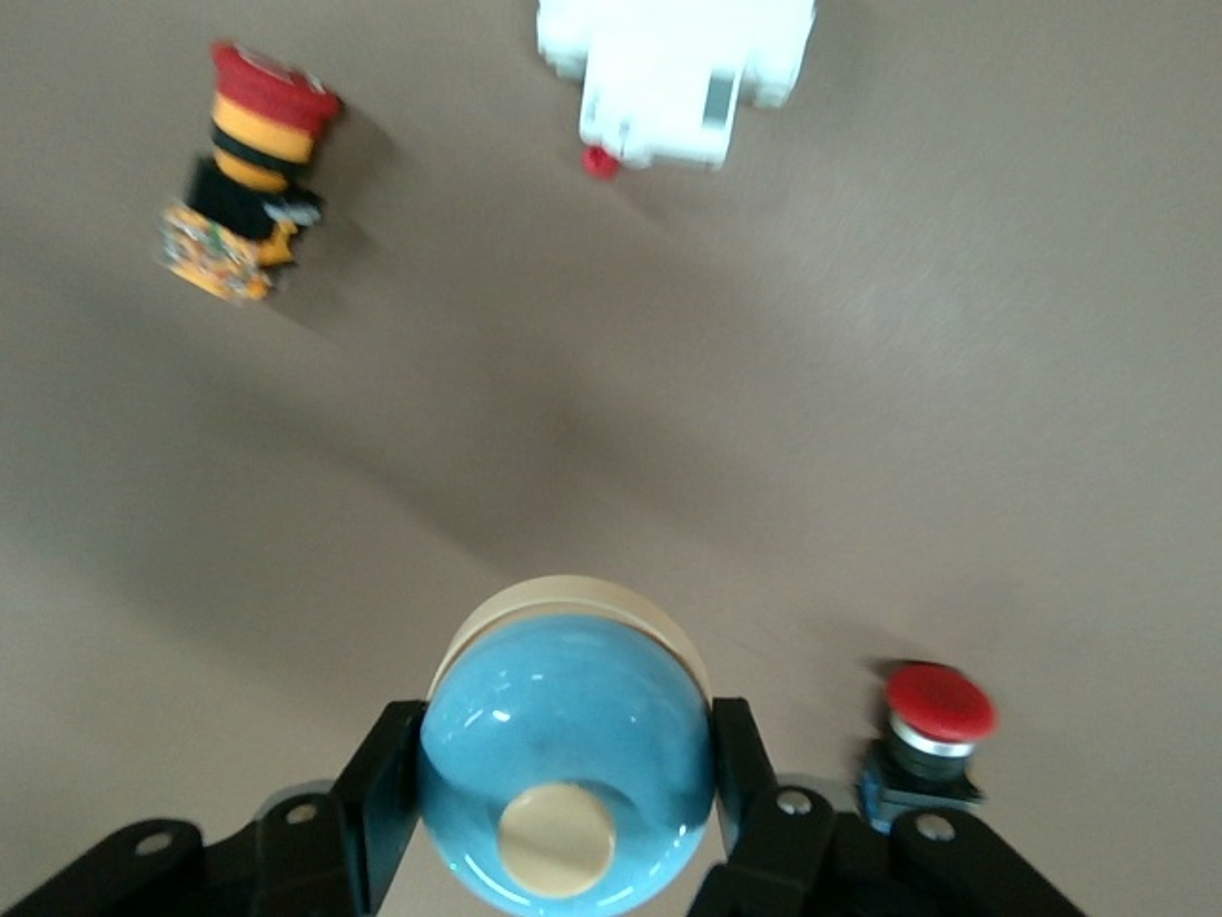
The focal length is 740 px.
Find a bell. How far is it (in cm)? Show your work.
Position in the image: (566, 755)
Opposite edges: (421, 746), (711, 746)
Apparent size = 711 − 421 = 290 px
Physical size ≈ 5.4 cm
Distance from the camera = focal length × physical size ÷ apparent size = 740 × 5.4 ÷ 290 = 13.8 cm
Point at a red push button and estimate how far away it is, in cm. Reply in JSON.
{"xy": [934, 730], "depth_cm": 26.2}
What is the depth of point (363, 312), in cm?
27.6
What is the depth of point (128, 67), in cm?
26.0
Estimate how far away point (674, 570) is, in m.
0.290
